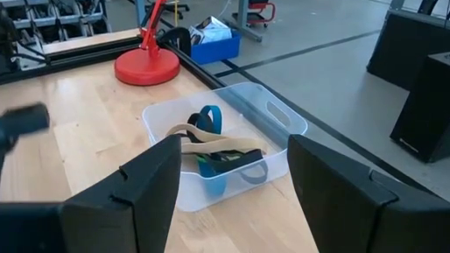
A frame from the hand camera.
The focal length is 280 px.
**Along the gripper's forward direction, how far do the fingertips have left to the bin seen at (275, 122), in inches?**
Approx. 11.9 in.

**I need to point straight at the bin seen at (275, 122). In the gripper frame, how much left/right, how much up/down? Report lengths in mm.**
To line the gripper up with the bin seen at (275, 122) in its own frame, it should move 96 mm to the right and 136 mm down.

